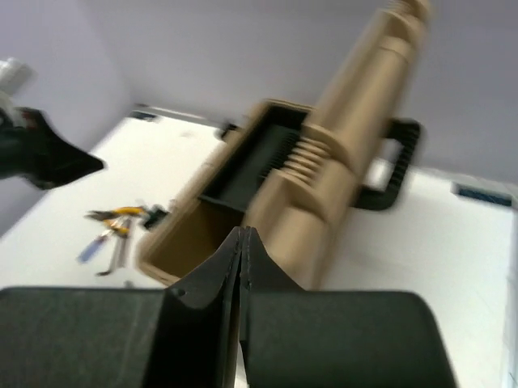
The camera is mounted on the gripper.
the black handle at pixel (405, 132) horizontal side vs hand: right
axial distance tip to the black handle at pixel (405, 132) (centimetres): 22.2
